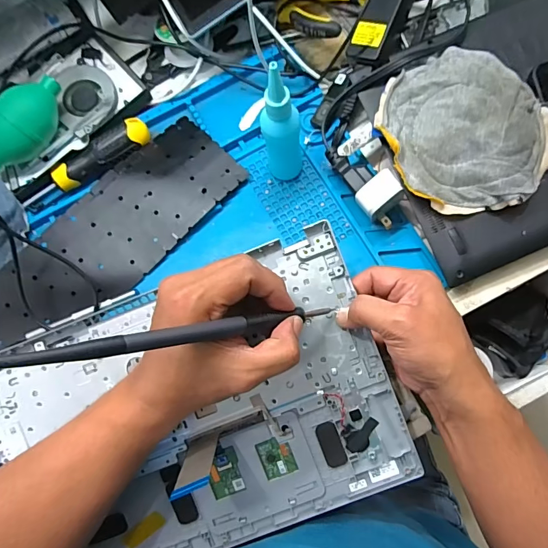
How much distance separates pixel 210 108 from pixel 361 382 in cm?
33.0

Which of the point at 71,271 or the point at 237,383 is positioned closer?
the point at 237,383

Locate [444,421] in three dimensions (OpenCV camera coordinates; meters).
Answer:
(0.138, 0.122, 0.301)

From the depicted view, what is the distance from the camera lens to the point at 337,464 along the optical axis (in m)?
0.328

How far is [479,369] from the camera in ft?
0.930

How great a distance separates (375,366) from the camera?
13.15 inches

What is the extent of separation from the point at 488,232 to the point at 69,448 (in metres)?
0.396

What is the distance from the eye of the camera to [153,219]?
1.402ft

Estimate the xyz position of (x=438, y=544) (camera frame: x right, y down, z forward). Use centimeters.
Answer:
(16.5, 27.2, 35.2)

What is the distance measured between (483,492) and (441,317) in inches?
5.80

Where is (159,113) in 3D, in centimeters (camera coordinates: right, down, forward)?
(-11.8, -16.1, 46.8)

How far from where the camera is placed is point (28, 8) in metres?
0.527

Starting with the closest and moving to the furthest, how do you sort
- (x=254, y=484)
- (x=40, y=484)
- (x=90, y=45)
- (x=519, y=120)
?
1. (x=40, y=484)
2. (x=254, y=484)
3. (x=519, y=120)
4. (x=90, y=45)

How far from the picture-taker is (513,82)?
0.395 meters

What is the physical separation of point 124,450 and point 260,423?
0.114m

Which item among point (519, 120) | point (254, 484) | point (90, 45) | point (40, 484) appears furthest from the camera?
point (90, 45)

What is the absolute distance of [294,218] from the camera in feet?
1.399

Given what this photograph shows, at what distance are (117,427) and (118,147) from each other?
0.287 m

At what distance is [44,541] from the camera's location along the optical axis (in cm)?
25.6

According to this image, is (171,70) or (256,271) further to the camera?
(171,70)

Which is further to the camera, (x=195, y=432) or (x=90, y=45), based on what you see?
(x=90, y=45)

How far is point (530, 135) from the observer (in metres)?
0.379

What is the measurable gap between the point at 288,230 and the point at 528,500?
31.5 centimetres
